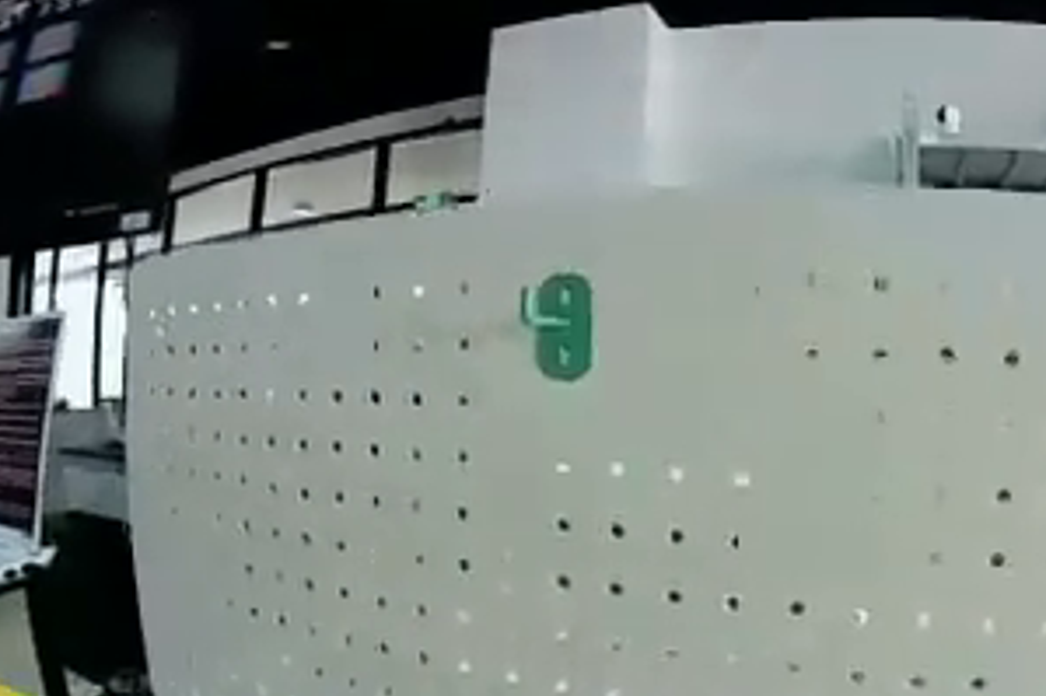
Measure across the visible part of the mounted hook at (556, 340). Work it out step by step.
True size ≈ 4.5 cm
Endpoints: (556, 274), (556, 379)
Apparent size = 379 − 274 = 105 px
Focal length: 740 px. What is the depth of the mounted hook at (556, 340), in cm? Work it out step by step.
Distance = focal length × true size / apparent size = 740 × 4.5 / 105 = 31.7 cm
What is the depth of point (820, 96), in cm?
259.2
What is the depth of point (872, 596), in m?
0.28
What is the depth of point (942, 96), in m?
2.42
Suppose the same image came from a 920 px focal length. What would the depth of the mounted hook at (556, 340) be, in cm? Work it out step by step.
Distance = focal length × true size / apparent size = 920 × 4.5 / 105 = 39.4 cm
